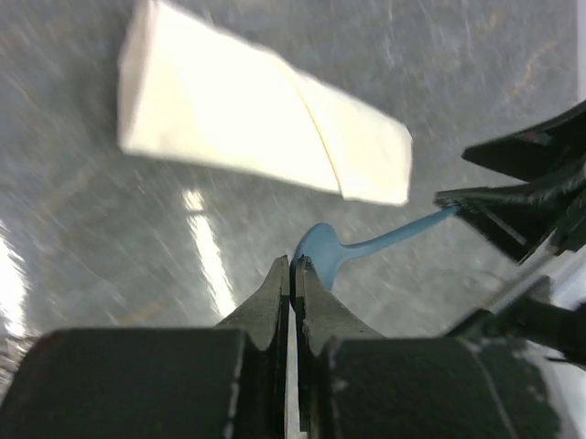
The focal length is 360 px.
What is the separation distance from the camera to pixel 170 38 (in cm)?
20.9

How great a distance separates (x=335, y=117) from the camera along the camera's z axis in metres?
0.285

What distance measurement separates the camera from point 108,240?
23.2 cm

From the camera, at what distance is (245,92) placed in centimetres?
24.4

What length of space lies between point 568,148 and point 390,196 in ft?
0.458

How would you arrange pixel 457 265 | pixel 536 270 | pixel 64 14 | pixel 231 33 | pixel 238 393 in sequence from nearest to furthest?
pixel 238 393 < pixel 64 14 < pixel 231 33 < pixel 457 265 < pixel 536 270

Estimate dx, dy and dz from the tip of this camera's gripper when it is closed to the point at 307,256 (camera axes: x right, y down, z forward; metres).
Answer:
(0.005, -0.004, -0.003)

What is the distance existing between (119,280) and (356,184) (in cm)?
20.0

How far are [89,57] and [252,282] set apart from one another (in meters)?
0.192

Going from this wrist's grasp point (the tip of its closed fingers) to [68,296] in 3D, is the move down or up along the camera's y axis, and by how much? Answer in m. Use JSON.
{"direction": "down", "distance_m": 0.029}

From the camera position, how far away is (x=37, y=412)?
3.0cm

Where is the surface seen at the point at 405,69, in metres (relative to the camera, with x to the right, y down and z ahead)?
(0.112, -0.158, 0.372)

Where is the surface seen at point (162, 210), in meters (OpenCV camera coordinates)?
(-0.095, -0.007, 0.250)

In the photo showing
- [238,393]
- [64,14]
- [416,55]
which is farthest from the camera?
[416,55]

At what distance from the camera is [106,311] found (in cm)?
23.5

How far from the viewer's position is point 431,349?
0.033 metres

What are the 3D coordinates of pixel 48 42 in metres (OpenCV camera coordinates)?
(-0.145, -0.103, 0.205)

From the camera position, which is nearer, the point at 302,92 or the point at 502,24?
the point at 302,92

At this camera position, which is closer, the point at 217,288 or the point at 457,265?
the point at 217,288

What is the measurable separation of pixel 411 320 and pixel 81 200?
353 mm

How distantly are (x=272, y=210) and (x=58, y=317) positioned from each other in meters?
0.165

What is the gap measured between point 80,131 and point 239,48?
0.373 ft

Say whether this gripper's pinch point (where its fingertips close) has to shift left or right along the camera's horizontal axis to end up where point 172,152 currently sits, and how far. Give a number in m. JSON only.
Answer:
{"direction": "left", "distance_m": 0.080}

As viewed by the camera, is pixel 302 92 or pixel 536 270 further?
pixel 536 270

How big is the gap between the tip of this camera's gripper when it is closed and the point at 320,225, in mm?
21

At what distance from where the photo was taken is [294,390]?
0.094m

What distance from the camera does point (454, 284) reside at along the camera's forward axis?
45.8 cm
